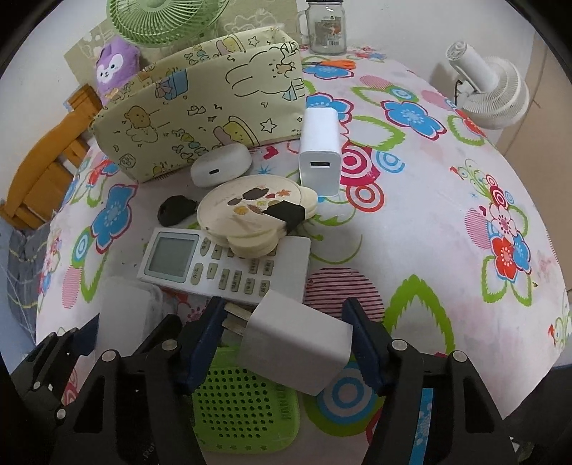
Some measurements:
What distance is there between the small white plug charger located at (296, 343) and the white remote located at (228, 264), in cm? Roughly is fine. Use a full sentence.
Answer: The real-world distance between the small white plug charger located at (296, 343) and the white remote located at (228, 264) is approximately 6 centimeters.
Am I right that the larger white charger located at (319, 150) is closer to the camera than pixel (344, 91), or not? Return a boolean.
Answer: true
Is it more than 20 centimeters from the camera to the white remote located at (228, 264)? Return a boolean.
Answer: false
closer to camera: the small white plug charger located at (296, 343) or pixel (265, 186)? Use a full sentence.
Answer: Of the small white plug charger located at (296, 343) and pixel (265, 186), the camera is closer to the small white plug charger located at (296, 343).
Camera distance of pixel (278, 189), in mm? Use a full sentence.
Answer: The range from the camera to pixel (278, 189) is 152 millimeters.
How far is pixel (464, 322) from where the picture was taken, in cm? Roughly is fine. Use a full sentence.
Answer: Pixel (464, 322) appears at a camera distance of 11 centimeters.
